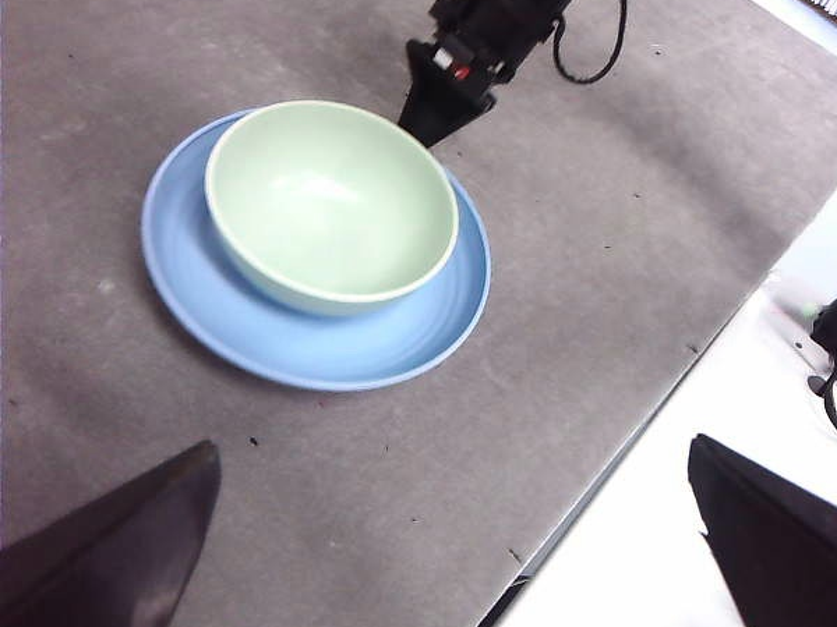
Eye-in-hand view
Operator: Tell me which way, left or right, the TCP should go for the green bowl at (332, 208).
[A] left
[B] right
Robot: A
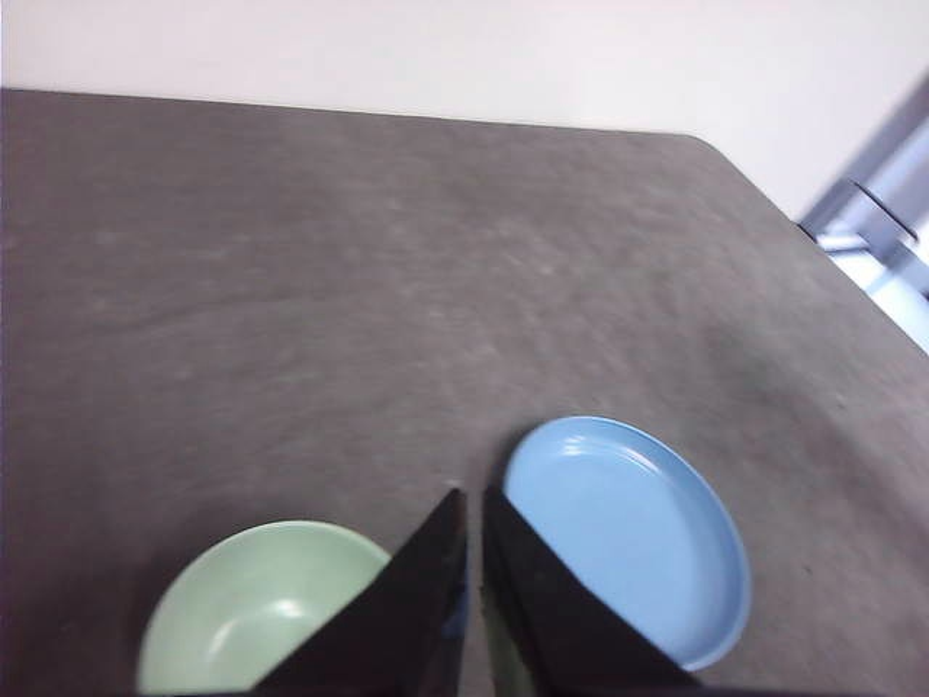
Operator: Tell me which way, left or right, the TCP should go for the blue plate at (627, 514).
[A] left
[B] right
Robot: B
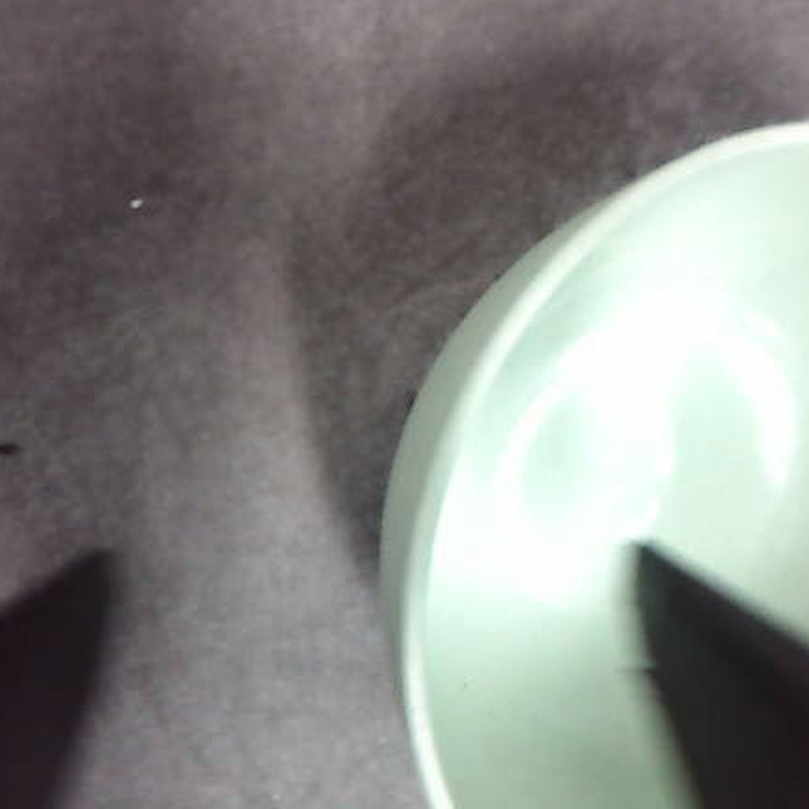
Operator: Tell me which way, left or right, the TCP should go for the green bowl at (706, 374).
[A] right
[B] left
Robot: A
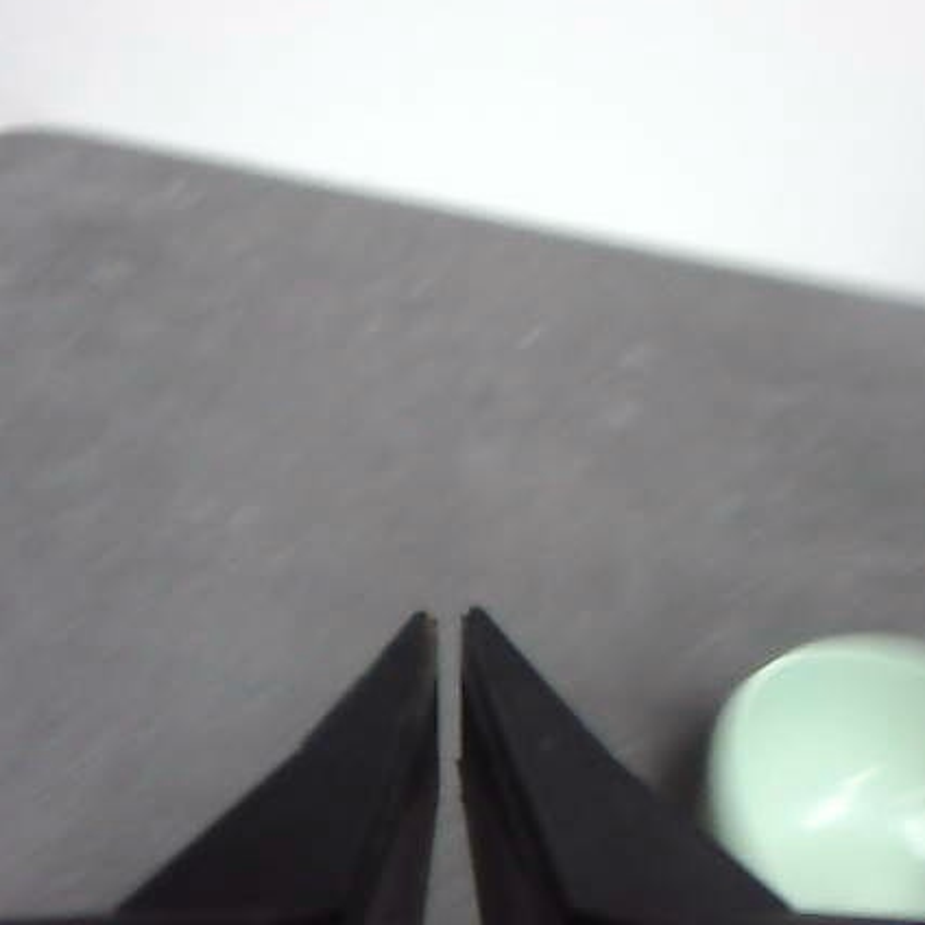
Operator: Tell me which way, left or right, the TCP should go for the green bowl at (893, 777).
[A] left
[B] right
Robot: B
